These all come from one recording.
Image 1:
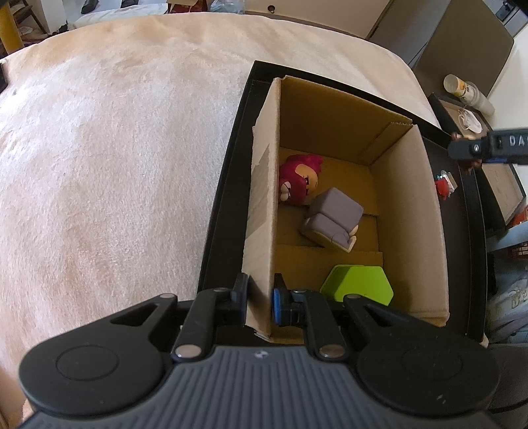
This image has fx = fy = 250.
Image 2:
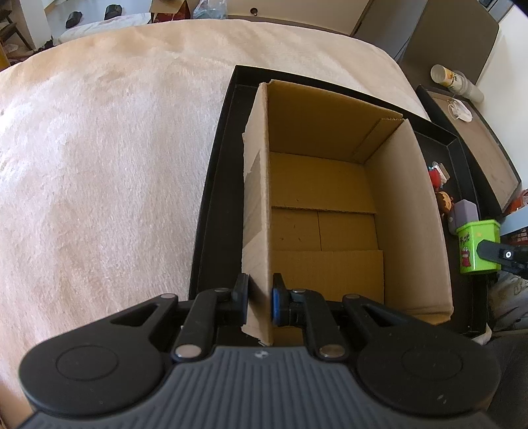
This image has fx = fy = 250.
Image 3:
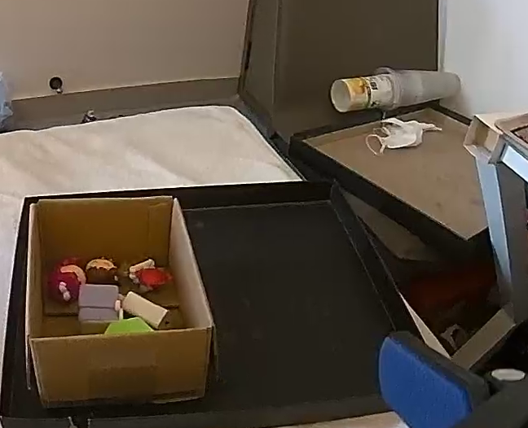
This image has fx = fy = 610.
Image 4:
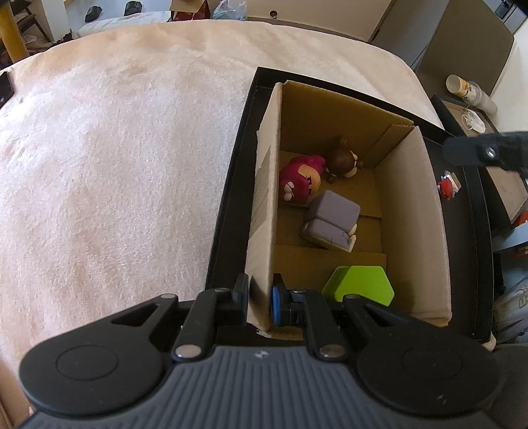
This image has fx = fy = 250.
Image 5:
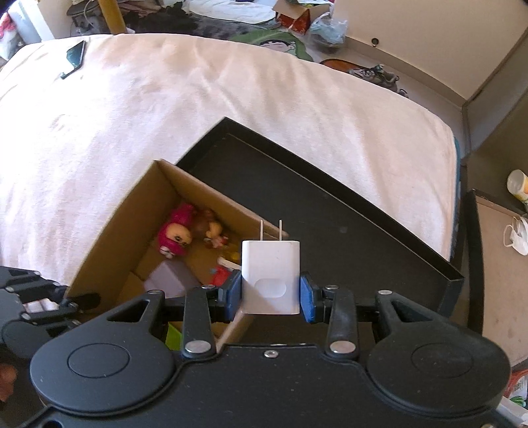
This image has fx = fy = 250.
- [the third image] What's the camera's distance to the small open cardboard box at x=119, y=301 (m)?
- 0.569 m
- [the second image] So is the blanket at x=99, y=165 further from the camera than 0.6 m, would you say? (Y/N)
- N
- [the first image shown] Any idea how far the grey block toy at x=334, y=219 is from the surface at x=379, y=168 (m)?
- 0.103 m
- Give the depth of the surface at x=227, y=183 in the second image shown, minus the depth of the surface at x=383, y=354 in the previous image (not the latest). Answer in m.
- 0.192 m
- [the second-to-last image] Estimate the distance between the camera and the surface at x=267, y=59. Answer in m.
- 0.345 m
